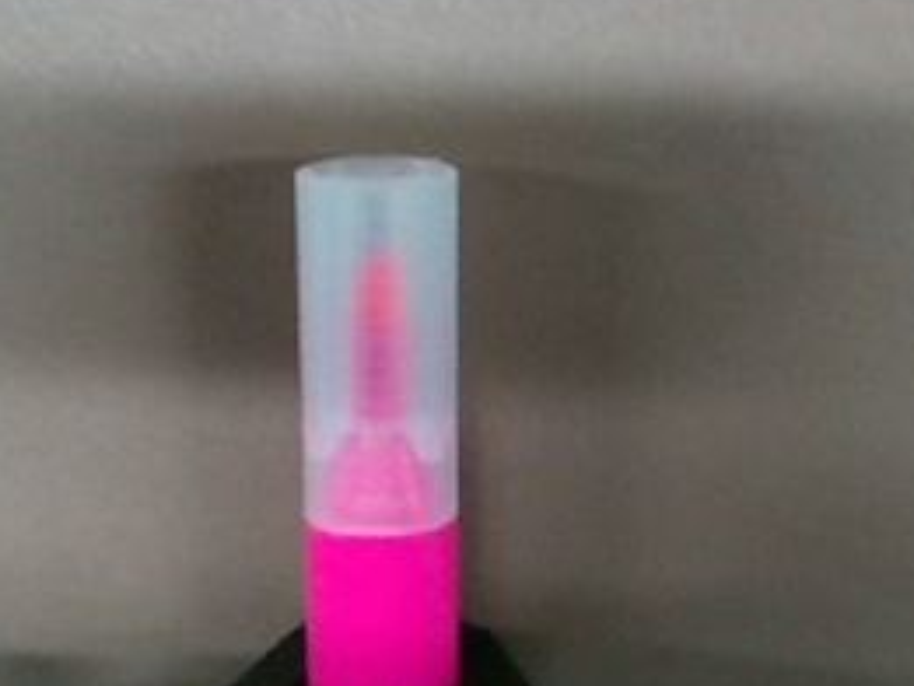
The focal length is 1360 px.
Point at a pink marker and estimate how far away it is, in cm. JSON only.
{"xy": [372, 215], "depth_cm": 12.6}
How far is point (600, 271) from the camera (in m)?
0.143
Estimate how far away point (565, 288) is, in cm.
14.3
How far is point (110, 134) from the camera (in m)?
0.139
